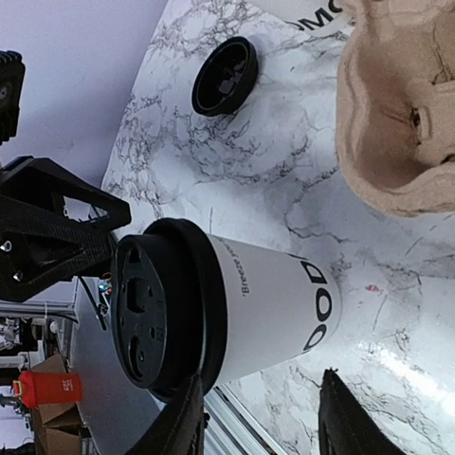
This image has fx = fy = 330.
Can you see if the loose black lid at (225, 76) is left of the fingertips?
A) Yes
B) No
A
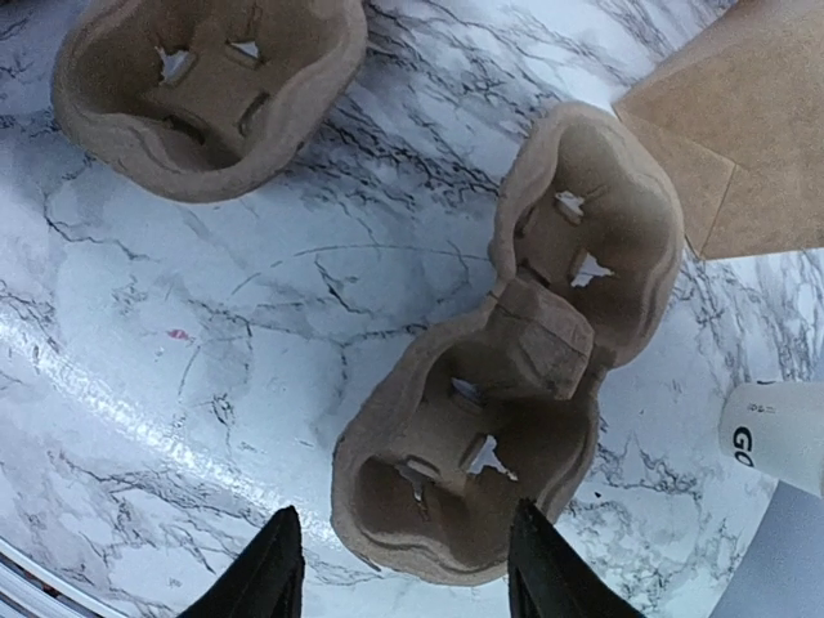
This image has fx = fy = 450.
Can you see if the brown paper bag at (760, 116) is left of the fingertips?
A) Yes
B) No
B
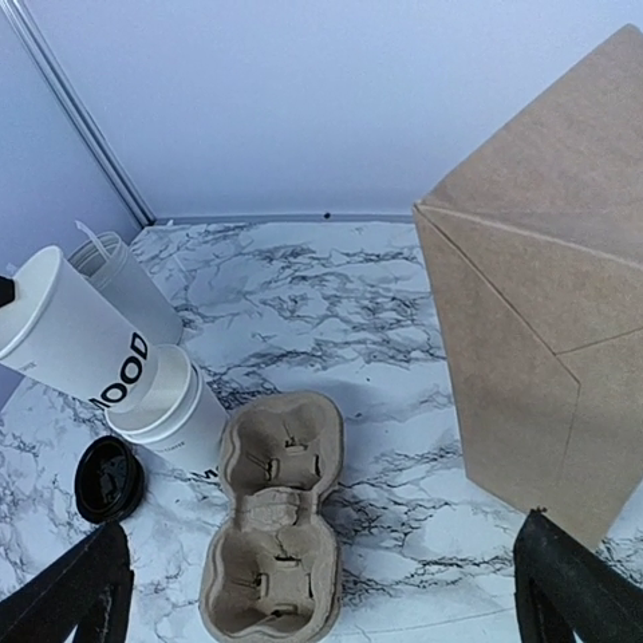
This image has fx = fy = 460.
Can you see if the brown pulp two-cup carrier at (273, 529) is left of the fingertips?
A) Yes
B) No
A
